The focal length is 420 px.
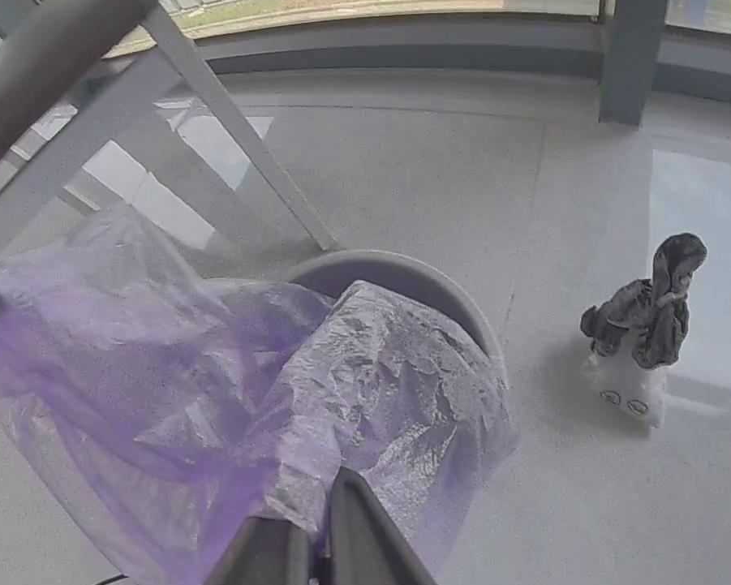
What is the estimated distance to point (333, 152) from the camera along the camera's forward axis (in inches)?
27.18

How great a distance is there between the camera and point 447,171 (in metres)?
0.61

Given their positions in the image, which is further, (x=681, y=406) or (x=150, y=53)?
(x=681, y=406)

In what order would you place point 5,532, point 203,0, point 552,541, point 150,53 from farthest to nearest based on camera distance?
point 203,0 → point 5,532 → point 552,541 → point 150,53

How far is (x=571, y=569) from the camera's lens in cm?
39.5

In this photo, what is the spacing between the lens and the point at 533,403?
47.0cm

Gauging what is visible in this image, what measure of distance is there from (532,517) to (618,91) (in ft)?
1.77

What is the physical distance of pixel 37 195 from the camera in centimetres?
30.5

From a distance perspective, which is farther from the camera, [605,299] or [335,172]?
[335,172]

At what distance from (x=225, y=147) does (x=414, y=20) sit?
1.447 feet

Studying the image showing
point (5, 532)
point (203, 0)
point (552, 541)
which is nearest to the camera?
point (552, 541)

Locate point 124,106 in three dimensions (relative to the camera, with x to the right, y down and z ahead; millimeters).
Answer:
(-207, -160, 305)

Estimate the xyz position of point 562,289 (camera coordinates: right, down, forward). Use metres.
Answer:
(0.243, -0.001, 0.500)

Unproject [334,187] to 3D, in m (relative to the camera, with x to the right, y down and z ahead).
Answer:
(-0.048, -0.169, 0.662)

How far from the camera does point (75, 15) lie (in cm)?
24.2

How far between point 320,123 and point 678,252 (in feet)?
1.98

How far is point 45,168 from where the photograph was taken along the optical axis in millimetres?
292

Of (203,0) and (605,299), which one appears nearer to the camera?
(605,299)

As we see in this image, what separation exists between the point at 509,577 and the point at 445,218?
45.0cm

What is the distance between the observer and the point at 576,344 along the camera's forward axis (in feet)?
1.56

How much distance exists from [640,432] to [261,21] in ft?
3.21

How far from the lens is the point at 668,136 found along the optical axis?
0.51 meters

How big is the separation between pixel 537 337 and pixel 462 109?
1.248ft
